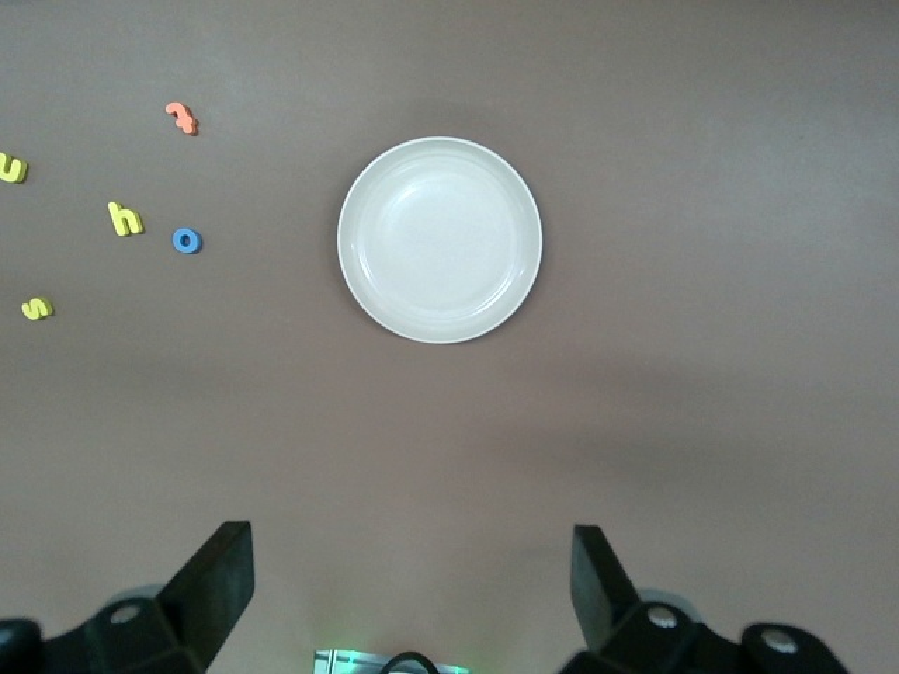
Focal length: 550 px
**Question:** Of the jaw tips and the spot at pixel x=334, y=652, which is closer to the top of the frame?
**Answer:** the jaw tips

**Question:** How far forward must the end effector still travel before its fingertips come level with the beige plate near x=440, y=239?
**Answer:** about 398 mm

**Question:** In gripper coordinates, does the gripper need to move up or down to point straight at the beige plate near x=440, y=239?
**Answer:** up

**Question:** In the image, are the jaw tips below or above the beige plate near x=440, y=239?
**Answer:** below

